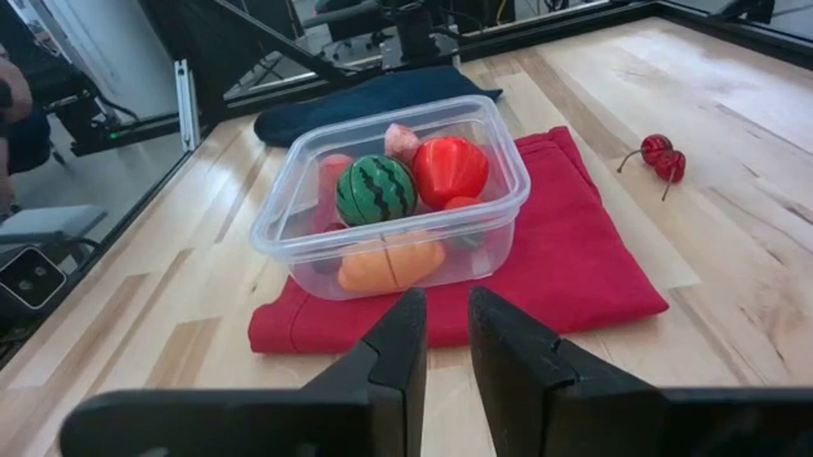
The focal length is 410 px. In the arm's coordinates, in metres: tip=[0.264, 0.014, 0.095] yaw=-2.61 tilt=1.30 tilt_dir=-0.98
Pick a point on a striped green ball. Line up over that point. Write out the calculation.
Striped green ball: at (375, 191)
Spot straight below the gripper: below the picture
Gap right in the picture ≈ -0.046 m
Gap up in the picture ≈ 0.174 m
Picture right, in the arm's axes = (cos(yaw), sin(yaw)) = (cos(-2.61), sin(-2.61)) = (-0.862, -0.507)
Picture up, in the arm's axes = (-sin(yaw), cos(yaw)) = (0.507, -0.862)
Move = gap right × picture right + gap up × picture up = -0.046 × (-0.862, -0.507) + 0.174 × (0.507, -0.862) = (0.128, -0.127) m
Goal = tip + move = (0.264, 0.014) + (0.128, -0.127) = (0.392, -0.113) m
Distance to move = √(0.128² + (-0.127)²) = 0.180 m
Lined up to begin with (within 0.02 m)? 0.180 ≥ 0.02, so no
